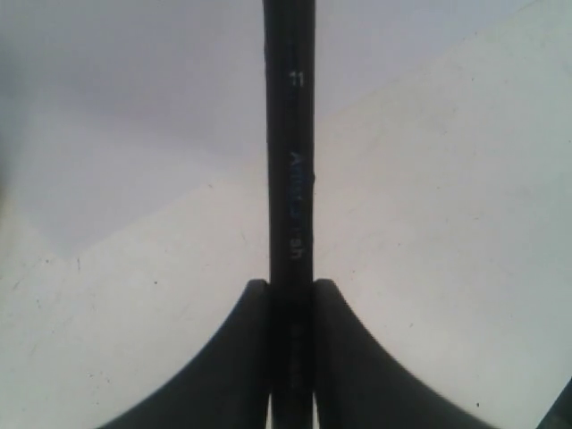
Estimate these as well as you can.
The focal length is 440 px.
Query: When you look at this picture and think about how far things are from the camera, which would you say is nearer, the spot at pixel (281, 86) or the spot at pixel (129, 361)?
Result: the spot at pixel (281, 86)
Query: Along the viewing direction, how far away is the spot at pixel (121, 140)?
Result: about 0.144m
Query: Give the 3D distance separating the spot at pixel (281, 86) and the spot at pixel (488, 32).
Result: about 0.118m
